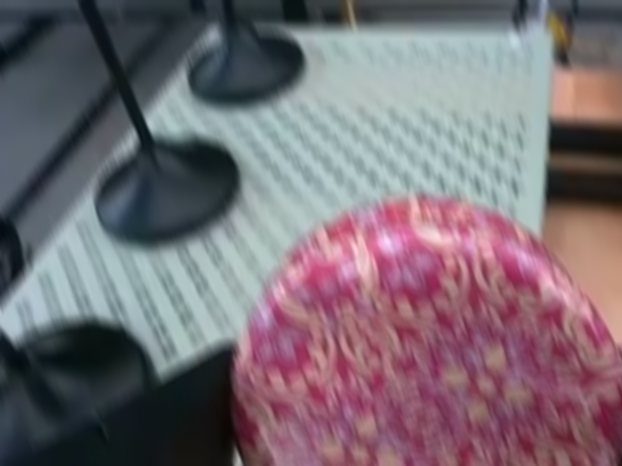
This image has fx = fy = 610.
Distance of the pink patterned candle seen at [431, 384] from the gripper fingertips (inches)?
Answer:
0.8 inches.
